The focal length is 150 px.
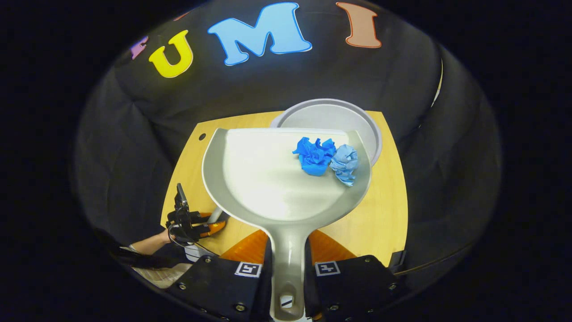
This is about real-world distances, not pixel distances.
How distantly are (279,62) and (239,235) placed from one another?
2.259ft

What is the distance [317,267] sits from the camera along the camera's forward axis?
0.211 feet

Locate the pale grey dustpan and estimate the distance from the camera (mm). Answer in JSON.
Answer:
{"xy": [268, 179], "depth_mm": 171}

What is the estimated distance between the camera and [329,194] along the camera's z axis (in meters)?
0.162

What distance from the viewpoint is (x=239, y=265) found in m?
0.065

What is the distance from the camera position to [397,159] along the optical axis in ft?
1.234

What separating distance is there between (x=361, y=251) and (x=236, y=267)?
376 millimetres

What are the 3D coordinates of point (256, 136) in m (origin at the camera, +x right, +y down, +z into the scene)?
(-0.043, -0.044, 0.192)

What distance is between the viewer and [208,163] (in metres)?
0.148

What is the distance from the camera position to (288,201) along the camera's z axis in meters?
0.159

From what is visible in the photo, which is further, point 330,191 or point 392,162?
point 392,162

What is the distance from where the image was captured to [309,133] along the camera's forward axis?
0.643 feet

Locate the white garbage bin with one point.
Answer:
(332, 116)

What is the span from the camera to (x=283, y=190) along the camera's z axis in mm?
165

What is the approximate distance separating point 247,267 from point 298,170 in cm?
13.5

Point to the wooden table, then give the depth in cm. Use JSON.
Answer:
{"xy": [389, 215], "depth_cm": 30.5}

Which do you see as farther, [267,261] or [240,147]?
[240,147]

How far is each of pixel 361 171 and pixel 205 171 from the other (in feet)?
0.590

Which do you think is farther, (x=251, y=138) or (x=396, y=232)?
(x=396, y=232)

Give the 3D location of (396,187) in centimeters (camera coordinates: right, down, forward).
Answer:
(33.3, 7.8, 33.6)
